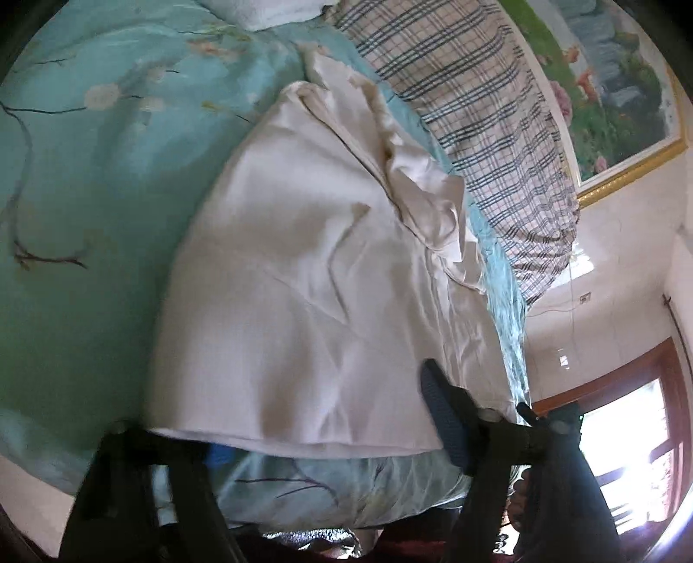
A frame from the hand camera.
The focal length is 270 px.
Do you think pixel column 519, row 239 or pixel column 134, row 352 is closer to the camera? Pixel column 134, row 352.
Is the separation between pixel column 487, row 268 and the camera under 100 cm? Yes.
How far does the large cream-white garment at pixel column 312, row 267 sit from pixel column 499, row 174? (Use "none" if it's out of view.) 74.5 cm.
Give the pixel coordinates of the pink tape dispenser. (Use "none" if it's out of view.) none
